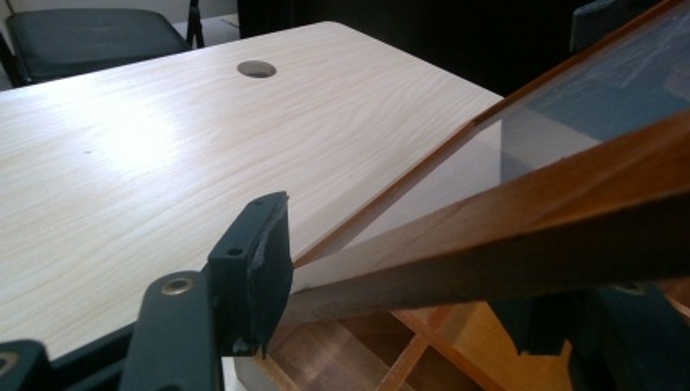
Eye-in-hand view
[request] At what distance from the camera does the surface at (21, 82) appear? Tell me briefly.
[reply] Maybe 79.6 cm.
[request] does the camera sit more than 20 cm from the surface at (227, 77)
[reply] Yes
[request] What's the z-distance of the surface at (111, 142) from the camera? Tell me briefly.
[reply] I'd say 31.3 cm.
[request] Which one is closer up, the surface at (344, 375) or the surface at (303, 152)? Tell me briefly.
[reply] The closer one is the surface at (344, 375).
